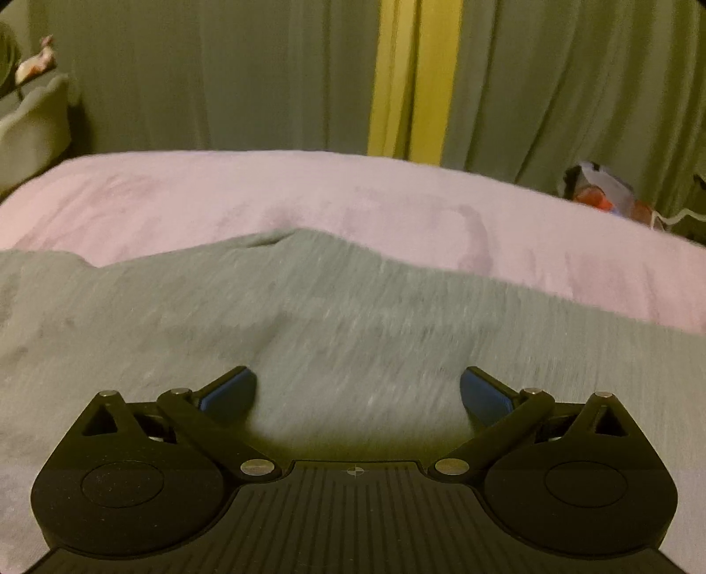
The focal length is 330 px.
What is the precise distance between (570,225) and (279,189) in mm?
303

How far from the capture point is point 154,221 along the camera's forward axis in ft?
0.856

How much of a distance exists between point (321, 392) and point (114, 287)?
12.8cm

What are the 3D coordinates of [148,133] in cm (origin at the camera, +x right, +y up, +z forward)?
(-81.8, 63.8, 102.0)

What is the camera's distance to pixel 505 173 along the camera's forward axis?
3.431 ft

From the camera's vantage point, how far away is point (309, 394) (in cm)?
13.8

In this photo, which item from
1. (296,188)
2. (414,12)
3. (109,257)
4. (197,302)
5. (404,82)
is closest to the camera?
(197,302)

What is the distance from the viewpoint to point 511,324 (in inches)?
5.97

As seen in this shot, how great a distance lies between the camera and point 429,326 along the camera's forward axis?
15.9 centimetres

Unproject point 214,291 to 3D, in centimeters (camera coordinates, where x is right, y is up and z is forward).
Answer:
(-7.3, 0.2, 16.2)

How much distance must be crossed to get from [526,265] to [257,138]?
1063 mm

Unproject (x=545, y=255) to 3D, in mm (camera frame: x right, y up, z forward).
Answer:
(163, 33, 249)

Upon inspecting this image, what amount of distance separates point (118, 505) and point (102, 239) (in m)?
0.294

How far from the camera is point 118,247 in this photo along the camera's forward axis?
236 mm

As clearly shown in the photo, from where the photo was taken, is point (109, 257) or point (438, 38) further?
point (438, 38)

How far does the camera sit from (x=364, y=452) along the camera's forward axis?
121 millimetres

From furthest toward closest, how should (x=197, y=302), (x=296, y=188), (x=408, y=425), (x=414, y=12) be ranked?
(x=414, y=12)
(x=296, y=188)
(x=197, y=302)
(x=408, y=425)

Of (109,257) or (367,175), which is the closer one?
(109,257)

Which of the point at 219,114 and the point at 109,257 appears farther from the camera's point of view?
the point at 219,114

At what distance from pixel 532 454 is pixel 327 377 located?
9.8 cm

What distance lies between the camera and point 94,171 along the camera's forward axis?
1.141ft

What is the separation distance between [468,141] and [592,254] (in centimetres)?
81.1

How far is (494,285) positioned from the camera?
16.9 centimetres
